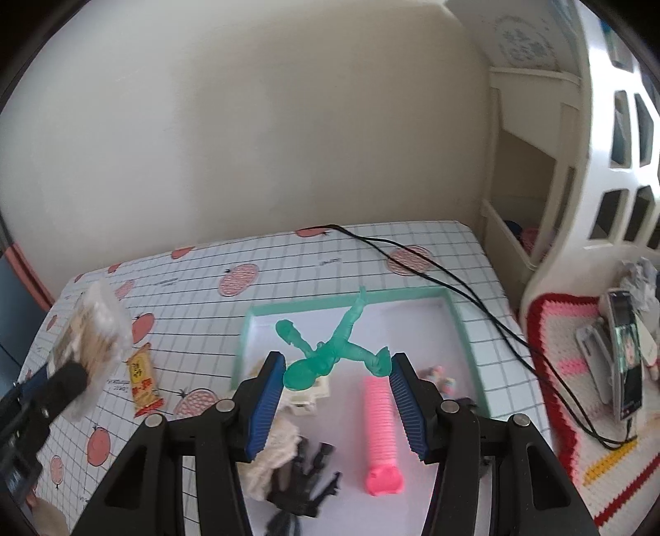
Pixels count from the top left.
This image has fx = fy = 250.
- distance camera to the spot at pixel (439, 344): 24.9 centimeters
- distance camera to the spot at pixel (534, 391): 18.8 centimeters
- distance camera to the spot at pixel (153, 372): 25.1 centimeters
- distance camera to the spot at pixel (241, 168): 43.5 centimeters
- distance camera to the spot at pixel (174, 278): 40.9 centimeters
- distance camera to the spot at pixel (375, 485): 14.3 centimeters
